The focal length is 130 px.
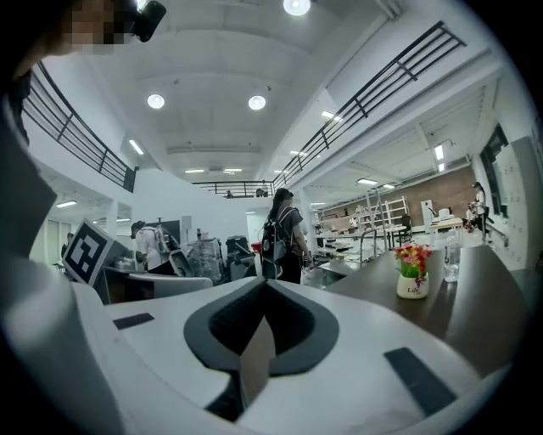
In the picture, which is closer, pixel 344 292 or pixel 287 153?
pixel 344 292

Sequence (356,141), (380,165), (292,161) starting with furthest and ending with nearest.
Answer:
(292,161) → (380,165) → (356,141)

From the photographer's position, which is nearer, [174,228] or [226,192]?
[174,228]

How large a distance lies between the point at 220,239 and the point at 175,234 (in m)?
1.378

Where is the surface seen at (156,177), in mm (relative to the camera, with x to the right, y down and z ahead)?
(-3785, -1323, 3441)

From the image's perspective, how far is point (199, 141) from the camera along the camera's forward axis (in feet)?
18.257

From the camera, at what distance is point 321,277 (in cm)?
254.2

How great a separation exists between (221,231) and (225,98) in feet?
16.148

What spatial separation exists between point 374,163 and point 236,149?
21.504ft

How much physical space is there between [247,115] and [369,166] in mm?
5123

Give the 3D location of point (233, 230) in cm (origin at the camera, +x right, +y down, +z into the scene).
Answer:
(-114.4, 47.6, 414.2)

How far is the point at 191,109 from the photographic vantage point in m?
3.740

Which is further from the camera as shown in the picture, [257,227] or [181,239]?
[257,227]

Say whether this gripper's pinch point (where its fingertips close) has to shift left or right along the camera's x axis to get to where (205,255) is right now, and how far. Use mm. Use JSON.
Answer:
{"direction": "left", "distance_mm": 1261}

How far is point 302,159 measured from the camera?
4539 millimetres

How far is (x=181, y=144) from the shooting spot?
535.1 centimetres

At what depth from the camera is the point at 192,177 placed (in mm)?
7941

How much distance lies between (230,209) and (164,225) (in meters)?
2.151

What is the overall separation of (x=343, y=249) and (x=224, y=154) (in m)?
7.373

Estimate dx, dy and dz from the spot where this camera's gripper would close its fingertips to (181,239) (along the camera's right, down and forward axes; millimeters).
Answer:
(-2593, 630, 3271)

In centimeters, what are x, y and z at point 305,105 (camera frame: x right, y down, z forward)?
(121.4, -366.5, 341.0)

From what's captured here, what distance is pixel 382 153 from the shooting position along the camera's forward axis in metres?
2.585

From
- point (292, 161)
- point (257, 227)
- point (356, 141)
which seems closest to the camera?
point (356, 141)

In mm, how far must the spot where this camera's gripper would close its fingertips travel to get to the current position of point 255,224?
6614

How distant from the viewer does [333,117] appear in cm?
263.5

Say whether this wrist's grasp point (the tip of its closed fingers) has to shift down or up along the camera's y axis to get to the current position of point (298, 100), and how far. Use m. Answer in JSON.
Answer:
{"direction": "up", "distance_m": 4.039}

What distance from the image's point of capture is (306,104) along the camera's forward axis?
10.893ft
